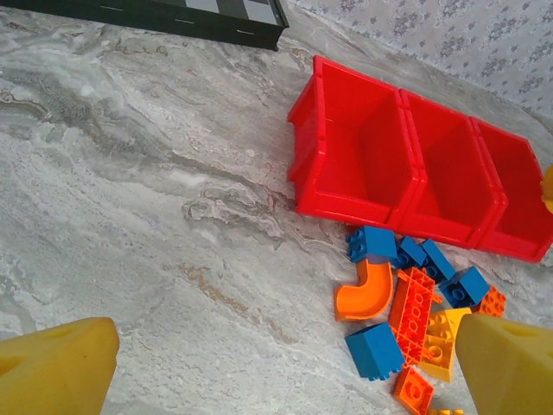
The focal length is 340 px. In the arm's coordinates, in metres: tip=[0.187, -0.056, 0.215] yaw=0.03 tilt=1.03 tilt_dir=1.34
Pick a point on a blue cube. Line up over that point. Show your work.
Blue cube: at (377, 354)
Spot straight below the gripper: (178, 379)
Gap right in the image ≈ 0.165 m
Gap up in the image ≈ 0.022 m
Image right, in the arm's axes = (cos(yaw), sin(yaw)) = (cos(0.03), sin(0.03)) = (1.000, 0.030)
Image up, in the arm's axes = (-sin(yaw), cos(yaw)) = (-0.030, 1.000)
Move = gap right × image right + gap up × image up = 0.165 × (1.000, 0.030) + 0.022 × (-0.030, 1.000) = (0.164, 0.027) m
Target = tip + move = (0.187, -0.056) + (0.164, 0.027) = (0.351, -0.029) m
Distance to move = √(0.164² + 0.027²) = 0.166 m
Lined up already (within 0.02 m)? 0.166 ≥ 0.02, so no
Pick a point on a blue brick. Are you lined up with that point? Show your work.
Blue brick: at (465, 290)
Spot straight below the gripper: (178, 379)
Gap right in the image ≈ 0.298 m
Gap up in the image ≈ 0.096 m
Image right, in the arm's axes = (cos(yaw), sin(yaw)) = (cos(0.03), sin(0.03)) = (1.000, 0.030)
Image up, in the arm's axes = (-sin(yaw), cos(yaw)) = (-0.030, 1.000)
Move = gap right × image right + gap up × image up = 0.298 × (1.000, 0.030) + 0.096 × (-0.030, 1.000) = (0.295, 0.105) m
Target = tip + move = (0.187, -0.056) + (0.295, 0.105) = (0.482, 0.049) m
Distance to move = √(0.295² + 0.105²) = 0.313 m
Lined up (within 0.02 m)? 0.313 ≥ 0.02, so no
